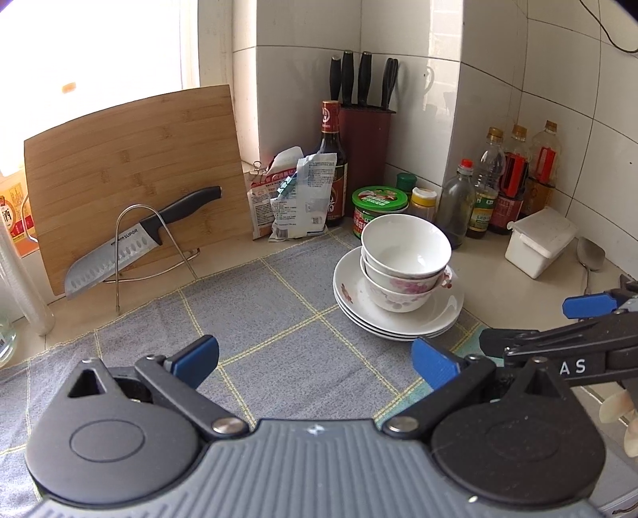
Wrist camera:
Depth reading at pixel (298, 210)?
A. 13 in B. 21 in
B. 21 in
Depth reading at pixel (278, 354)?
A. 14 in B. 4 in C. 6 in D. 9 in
A. 14 in
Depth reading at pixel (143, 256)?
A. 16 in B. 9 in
A. 16 in
